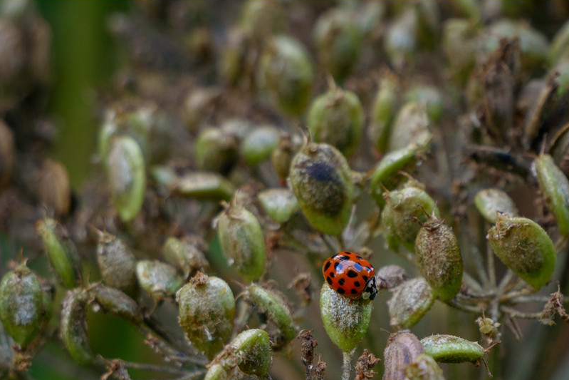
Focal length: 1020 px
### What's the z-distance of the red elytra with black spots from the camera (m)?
Close to 0.103 m.

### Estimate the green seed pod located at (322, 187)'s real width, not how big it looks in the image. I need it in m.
That'd be about 0.006 m.

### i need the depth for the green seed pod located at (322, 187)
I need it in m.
Close to 0.114 m.

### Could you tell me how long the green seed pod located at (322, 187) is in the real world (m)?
Roughly 0.010 m at its longest.

